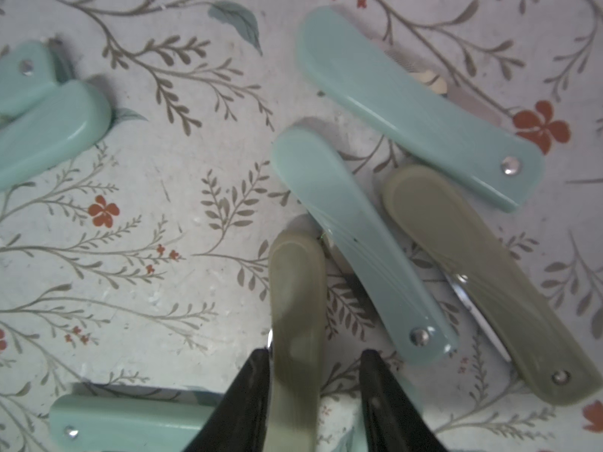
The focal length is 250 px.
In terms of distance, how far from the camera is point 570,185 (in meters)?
0.09

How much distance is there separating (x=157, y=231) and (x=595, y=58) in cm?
18.1

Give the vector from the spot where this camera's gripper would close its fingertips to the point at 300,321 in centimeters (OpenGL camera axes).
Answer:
(-0.6, 1.5, -0.1)

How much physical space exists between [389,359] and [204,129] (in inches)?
4.68

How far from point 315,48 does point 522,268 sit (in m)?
0.11

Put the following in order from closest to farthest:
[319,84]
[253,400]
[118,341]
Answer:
1. [253,400]
2. [319,84]
3. [118,341]

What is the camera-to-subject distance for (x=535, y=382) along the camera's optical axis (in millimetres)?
90

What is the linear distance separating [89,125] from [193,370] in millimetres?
107

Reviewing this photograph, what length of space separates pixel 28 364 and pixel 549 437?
238 mm

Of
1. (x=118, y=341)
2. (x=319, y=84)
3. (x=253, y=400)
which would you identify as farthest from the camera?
(x=118, y=341)

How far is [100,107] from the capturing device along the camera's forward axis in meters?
0.11

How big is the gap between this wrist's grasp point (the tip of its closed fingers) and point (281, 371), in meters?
0.01

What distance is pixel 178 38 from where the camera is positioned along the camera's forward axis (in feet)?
0.35

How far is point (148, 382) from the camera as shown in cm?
12.3

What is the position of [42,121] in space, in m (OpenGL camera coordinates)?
(-0.108, 0.041, -0.110)

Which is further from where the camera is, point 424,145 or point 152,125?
point 152,125

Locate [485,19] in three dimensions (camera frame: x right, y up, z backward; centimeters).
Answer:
(6.8, 7.1, -8.8)

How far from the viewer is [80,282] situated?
0.409 feet

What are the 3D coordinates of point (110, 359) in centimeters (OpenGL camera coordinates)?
(-9.0, -5.9, -12.6)

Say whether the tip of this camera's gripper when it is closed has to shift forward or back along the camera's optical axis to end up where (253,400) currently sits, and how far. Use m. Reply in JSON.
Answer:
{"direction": "back", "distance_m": 0.022}

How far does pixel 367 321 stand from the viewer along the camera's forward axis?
4.10 inches

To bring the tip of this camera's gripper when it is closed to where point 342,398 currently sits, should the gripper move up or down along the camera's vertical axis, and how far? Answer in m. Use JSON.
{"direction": "down", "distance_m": 0.020}

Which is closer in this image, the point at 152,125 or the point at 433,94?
the point at 433,94

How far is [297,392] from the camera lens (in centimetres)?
10.1

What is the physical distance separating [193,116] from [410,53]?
0.296ft

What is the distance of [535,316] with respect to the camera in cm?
8.8

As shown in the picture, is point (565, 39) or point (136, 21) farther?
point (136, 21)
